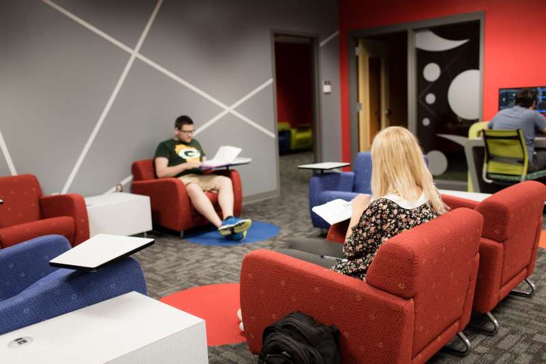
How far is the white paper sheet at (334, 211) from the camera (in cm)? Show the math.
Endpoints: (316, 214), (351, 201)
Physical span ≈ 19.3 cm
Span in pixels = √((351 − 316)² + (214 − 201)²) = 37 px
Focal length ≈ 490 px
Depth = focal length × physical span / span in pixels = 490 × 19.3 / 37 = 255.6 cm
